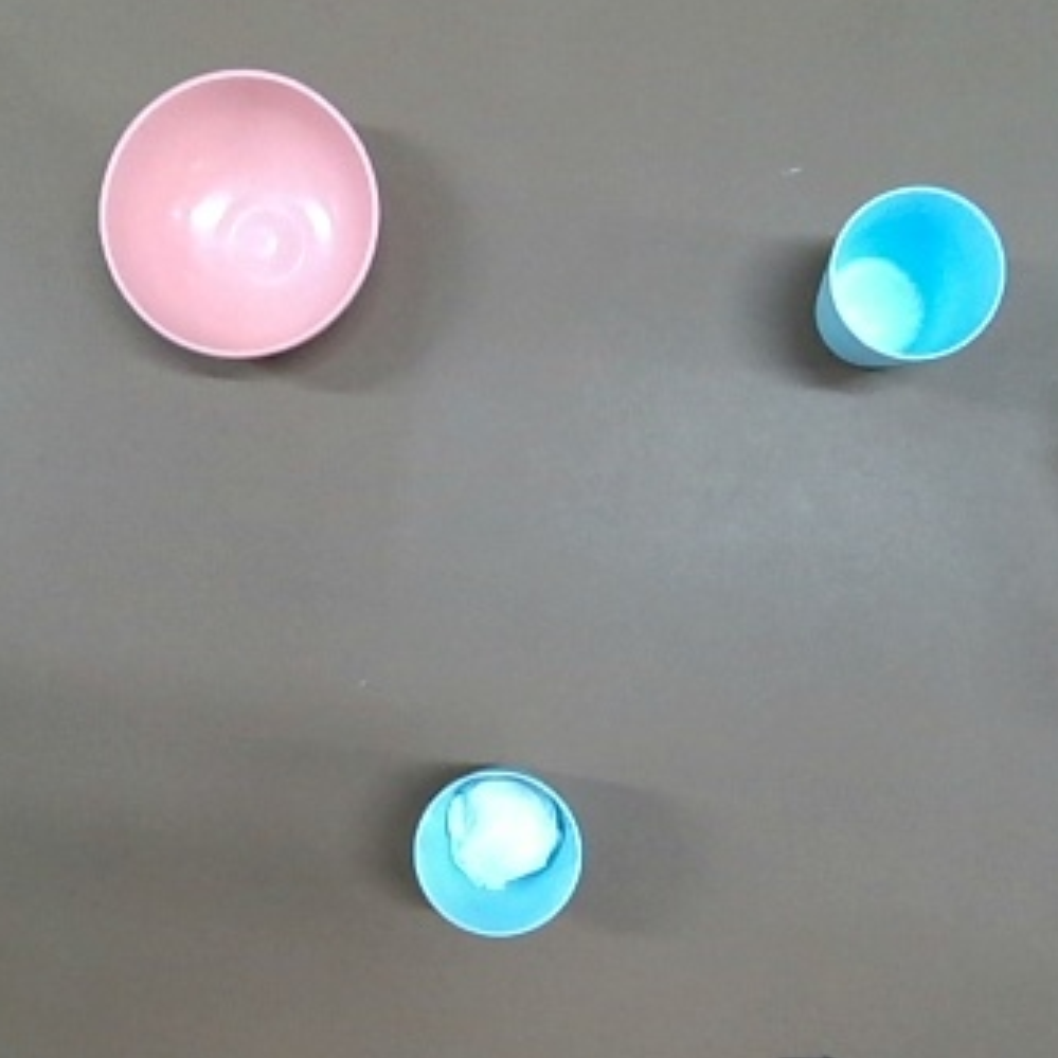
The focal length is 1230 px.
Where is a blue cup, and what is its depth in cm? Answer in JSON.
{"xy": [913, 284], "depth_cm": 60.3}
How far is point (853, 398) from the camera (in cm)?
61.4
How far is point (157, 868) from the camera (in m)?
0.646
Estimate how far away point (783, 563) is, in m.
0.621
